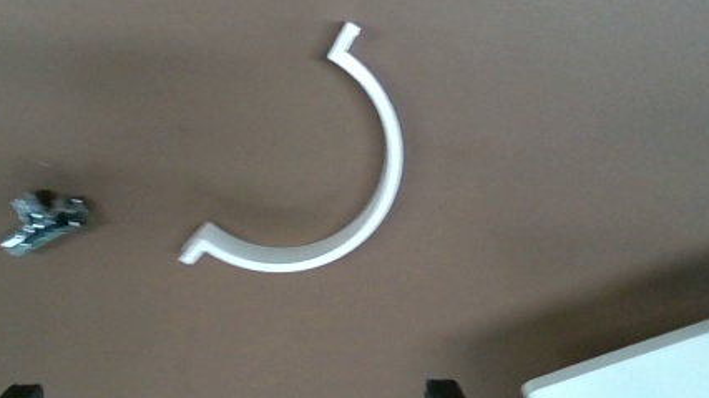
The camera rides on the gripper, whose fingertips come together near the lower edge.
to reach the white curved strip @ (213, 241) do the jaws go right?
no
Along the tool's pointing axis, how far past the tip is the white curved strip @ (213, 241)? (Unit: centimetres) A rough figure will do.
approx. 27 cm
